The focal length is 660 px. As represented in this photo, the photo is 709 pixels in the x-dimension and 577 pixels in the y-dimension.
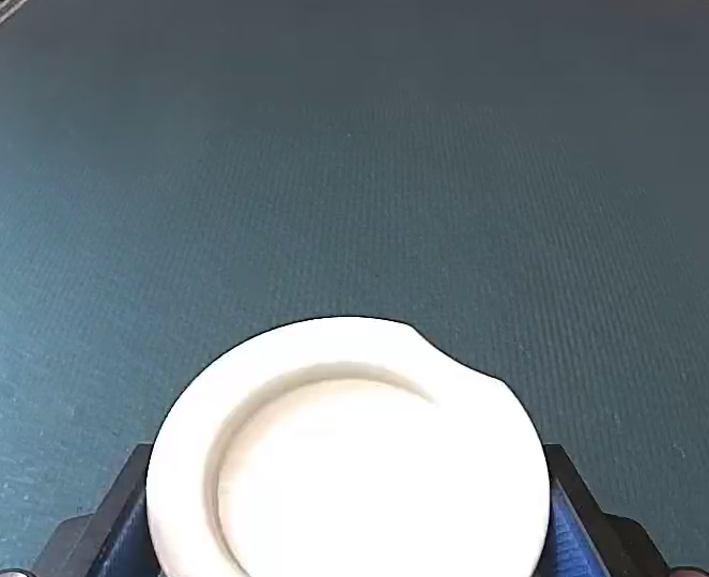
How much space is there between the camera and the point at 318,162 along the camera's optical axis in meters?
0.248

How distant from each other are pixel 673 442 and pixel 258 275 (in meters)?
0.133

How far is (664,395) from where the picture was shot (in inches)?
6.89

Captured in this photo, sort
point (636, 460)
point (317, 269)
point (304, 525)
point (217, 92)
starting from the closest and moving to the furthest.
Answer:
point (304, 525) < point (636, 460) < point (317, 269) < point (217, 92)

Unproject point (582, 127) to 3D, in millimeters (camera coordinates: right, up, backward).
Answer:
(101, 71, -275)

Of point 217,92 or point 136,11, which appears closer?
point 217,92

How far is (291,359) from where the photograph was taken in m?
0.127

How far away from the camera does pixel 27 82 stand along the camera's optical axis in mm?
294

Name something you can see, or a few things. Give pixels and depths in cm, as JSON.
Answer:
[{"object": "white lid", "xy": [347, 499], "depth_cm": 11.2}]

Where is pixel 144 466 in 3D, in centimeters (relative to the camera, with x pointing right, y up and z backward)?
(-3.9, -3.4, -11.7)

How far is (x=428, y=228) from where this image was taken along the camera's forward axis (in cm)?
22.3

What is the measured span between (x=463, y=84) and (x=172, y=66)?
5.53 inches

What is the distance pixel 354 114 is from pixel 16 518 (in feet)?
0.669

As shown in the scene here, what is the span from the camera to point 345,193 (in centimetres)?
23.4

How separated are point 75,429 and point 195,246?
0.247 ft

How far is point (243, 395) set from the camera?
122 millimetres

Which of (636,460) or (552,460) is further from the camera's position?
(636,460)

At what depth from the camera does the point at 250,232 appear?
21.8 cm
